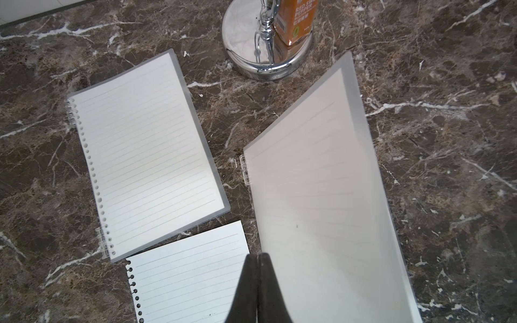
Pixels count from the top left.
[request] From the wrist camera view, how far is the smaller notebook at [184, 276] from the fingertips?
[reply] I'd put it at 21.5 cm.
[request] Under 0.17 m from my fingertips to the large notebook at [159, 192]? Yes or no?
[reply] no
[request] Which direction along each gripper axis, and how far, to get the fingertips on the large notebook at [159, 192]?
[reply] Move the gripper 14.5 cm to the left, 7.3 cm down and 15.9 cm forward.
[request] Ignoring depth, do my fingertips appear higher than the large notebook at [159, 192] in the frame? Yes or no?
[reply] No.
